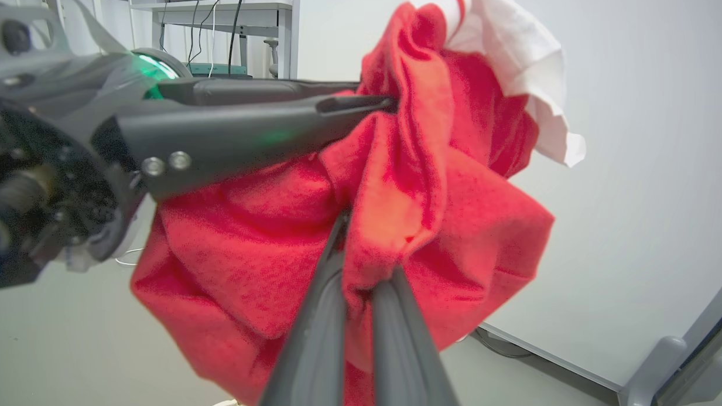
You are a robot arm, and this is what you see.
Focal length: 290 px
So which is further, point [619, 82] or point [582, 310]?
point [582, 310]
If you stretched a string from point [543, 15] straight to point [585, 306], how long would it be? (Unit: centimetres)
55.0
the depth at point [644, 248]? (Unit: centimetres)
48.2
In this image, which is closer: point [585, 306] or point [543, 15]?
point [543, 15]
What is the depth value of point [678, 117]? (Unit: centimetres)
40.9
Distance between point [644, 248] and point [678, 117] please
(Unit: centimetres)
22.2
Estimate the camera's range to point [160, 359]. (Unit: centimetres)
60.3
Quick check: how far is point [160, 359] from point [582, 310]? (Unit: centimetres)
89.0
